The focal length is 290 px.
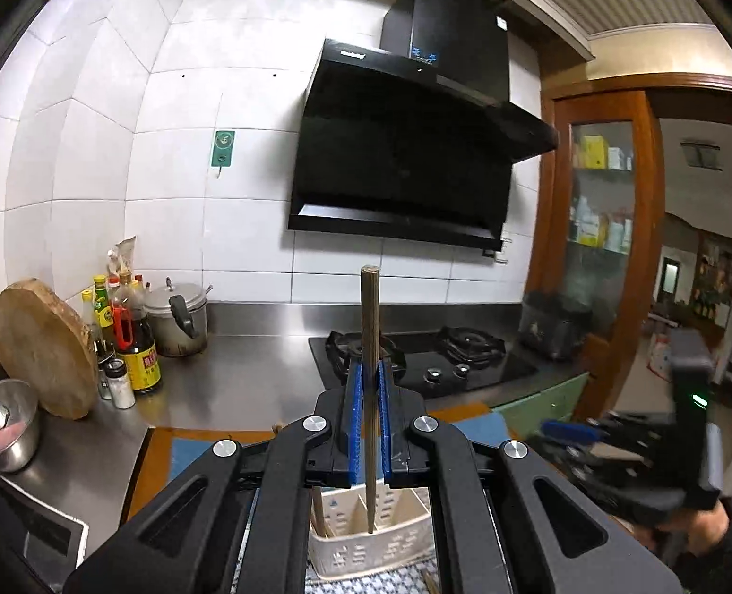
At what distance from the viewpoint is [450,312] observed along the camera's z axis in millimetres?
1240

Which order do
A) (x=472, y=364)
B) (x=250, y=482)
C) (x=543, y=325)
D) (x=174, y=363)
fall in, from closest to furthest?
(x=250, y=482), (x=174, y=363), (x=472, y=364), (x=543, y=325)

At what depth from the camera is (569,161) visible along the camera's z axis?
1.084 meters

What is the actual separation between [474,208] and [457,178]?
14.8 centimetres

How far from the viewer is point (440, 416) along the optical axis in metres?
0.630

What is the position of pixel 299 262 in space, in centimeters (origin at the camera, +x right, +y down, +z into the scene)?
(-23.4, -12.2, 100.3)

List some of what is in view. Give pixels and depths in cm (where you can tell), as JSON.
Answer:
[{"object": "brown chopstick", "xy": [370, 327], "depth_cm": 10.9}, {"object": "white slotted utensil holder", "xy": [368, 554]}]

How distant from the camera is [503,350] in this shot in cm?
101.2

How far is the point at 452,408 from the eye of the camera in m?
0.679

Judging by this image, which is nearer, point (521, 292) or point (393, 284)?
point (393, 284)

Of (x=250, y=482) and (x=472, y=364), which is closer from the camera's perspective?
(x=250, y=482)

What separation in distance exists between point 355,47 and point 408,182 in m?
0.512

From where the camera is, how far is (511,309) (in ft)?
4.506

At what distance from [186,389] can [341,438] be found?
0.723m

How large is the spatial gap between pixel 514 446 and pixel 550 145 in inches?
46.36

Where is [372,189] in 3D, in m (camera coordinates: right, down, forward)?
(0.021, -0.361, 0.936)

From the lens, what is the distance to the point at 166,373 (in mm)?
647

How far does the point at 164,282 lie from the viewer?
85.2 cm
